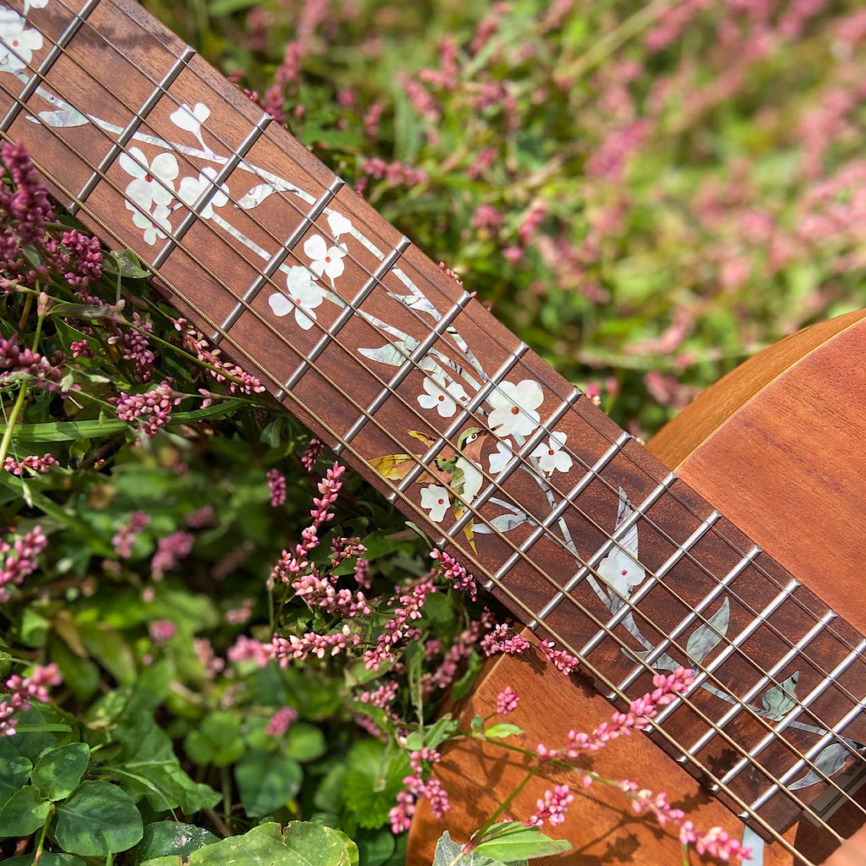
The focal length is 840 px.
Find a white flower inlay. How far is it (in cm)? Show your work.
Pixel: (298, 297)
Opposite edges: (298, 324), (301, 266)
Size in the image = √((301 − 298)² + (324 − 266)²) = 58 px
Physical size ≈ 1.5 cm
Depth = focal length × physical size / size in the image = 840 × 1.5 / 58 = 21.7 cm
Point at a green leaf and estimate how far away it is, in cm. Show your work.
Pixel: (154, 764)
Opposite edges: (119, 717), (190, 814)
Size in the image = √((190 − 119)² + (814 − 717)²) = 120 px
Physical size ≈ 3.2 cm
Depth = focal length × physical size / size in the image = 840 × 3.2 / 120 = 22.4 cm
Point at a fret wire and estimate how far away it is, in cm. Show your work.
Pixel: (403, 371)
Opposite edges: (336, 453), (468, 292)
Size in the image = √((468 − 336)² + (453 − 292)²) = 208 px
Physical size ≈ 5.4 cm
Depth = focal length × physical size / size in the image = 840 × 5.4 / 208 = 21.8 cm
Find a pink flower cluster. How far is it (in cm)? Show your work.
Pixel: (400, 622)
Opposite edges: (371, 670), (428, 575)
Size in the image = √((428 − 371)² + (670 − 575)²) = 111 px
Physical size ≈ 3.0 cm
Depth = focal length × physical size / size in the image = 840 × 3.0 / 111 = 22.7 cm
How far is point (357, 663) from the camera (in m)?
0.229
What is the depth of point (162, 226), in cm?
21.3
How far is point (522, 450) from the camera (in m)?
0.220
